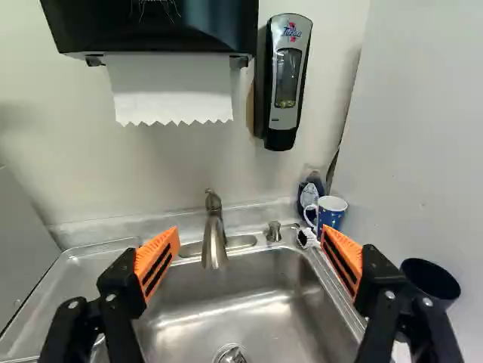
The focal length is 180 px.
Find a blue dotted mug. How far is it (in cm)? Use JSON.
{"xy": [330, 207], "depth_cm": 57.4}
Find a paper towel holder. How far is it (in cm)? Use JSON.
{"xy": [89, 29], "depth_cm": 23.2}
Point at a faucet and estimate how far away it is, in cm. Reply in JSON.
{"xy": [213, 252], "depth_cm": 34.8}
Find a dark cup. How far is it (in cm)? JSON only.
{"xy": [430, 279], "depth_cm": 33.9}
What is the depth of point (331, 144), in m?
0.642
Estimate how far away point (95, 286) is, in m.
0.531
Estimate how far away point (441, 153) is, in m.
0.317
